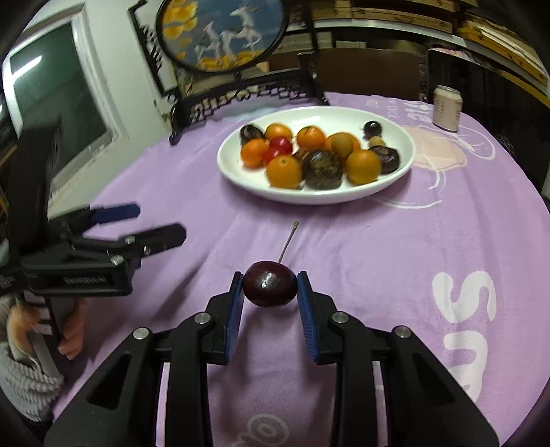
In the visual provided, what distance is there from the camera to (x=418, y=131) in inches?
11.33

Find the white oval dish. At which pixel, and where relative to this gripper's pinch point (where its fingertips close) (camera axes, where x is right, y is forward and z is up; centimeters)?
(315, 196), offset (3.3, 3.8, 6.0)

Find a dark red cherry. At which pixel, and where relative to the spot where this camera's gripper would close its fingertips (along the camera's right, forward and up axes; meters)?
[270, 284], offset (-0.002, -0.022, 0.006)

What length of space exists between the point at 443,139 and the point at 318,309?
38.2cm

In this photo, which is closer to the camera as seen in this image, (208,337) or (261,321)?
(208,337)

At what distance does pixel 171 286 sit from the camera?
17.2 cm

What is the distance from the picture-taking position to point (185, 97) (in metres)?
0.432

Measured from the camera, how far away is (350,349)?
2.39 inches

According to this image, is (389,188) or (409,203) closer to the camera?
(409,203)

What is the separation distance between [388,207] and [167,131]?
1500 millimetres

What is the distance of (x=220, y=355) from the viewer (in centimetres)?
6.3

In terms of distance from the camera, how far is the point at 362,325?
7.2cm

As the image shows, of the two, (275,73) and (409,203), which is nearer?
(409,203)

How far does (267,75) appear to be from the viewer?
0.408 m

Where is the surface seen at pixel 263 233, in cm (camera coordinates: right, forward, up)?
(-0.8, 19.5, -0.8)

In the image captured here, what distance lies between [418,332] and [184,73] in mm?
1769

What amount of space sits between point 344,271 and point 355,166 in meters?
0.102

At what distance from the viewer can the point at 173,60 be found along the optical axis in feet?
1.131

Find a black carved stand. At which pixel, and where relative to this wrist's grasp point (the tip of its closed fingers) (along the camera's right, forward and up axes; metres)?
(248, 93), offset (-0.061, 0.316, 0.359)

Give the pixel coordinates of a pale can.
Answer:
(446,108)

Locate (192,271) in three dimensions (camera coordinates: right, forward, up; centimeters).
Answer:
(-7.3, 18.1, -4.2)
